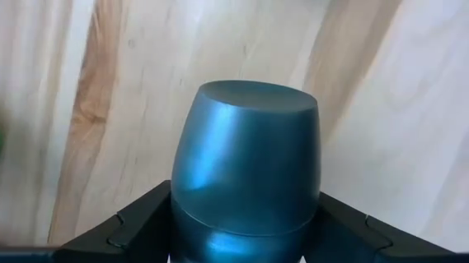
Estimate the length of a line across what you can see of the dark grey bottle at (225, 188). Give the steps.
Actual size ≈ 4.2 cm
Edges: (171, 188), (318, 188)
Apparent size = 318 - 171 = 147 px
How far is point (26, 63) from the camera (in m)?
0.112
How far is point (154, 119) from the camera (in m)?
0.118
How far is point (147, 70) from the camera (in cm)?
11.4
